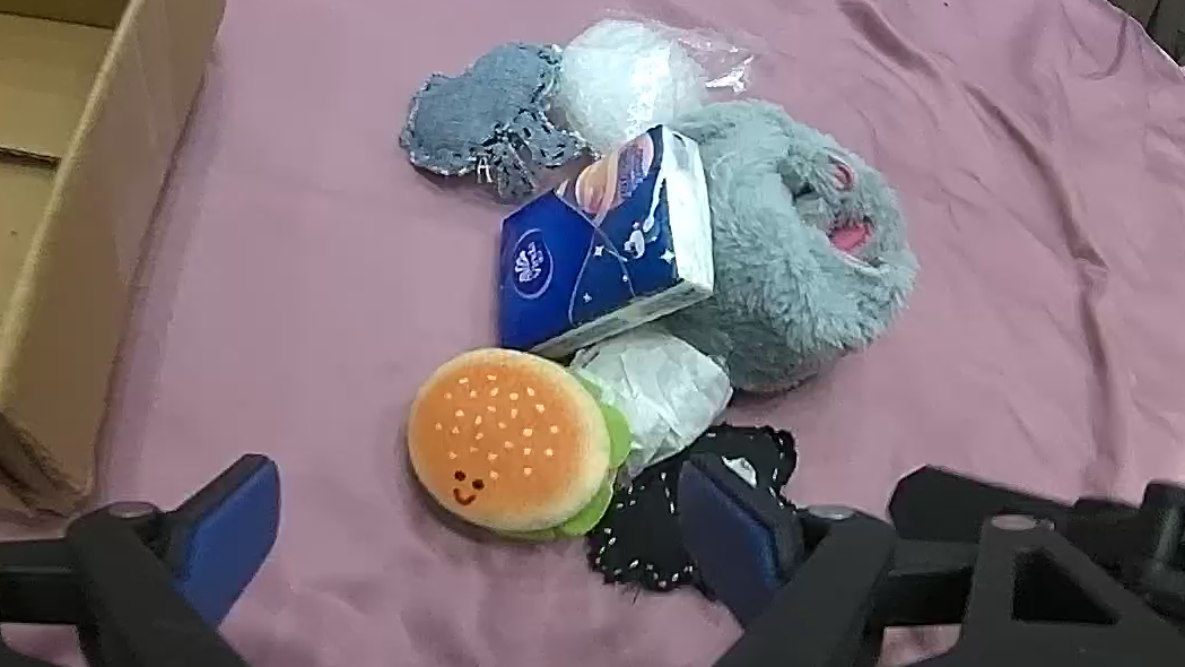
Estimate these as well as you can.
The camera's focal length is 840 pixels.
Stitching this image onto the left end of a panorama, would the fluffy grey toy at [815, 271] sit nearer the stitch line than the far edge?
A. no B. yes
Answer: B. yes
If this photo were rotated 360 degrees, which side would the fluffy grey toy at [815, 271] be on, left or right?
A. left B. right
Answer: B. right
